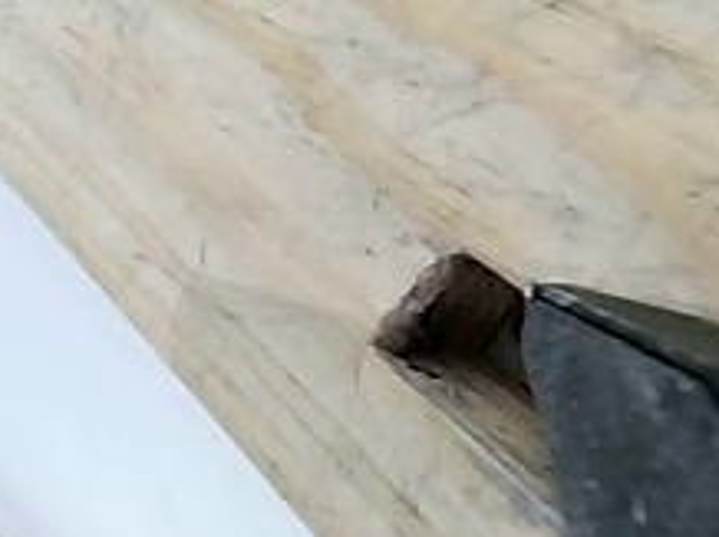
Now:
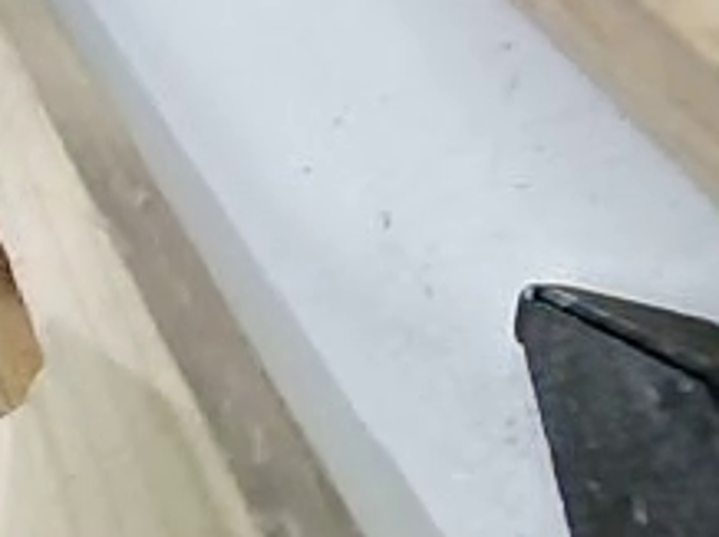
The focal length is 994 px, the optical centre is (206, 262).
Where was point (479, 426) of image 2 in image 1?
out of view
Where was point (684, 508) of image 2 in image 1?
on the gripper
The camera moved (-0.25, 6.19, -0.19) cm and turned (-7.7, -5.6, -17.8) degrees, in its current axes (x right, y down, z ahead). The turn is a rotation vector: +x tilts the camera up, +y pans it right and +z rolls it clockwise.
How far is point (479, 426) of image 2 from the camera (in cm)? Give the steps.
Match in image 1: out of view, so can't triangulate
Depth ≈ 9.7 cm
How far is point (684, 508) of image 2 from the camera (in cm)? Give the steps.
Match in image 1: it moves with the camera, so can't triangulate
Depth ≈ 6.7 cm
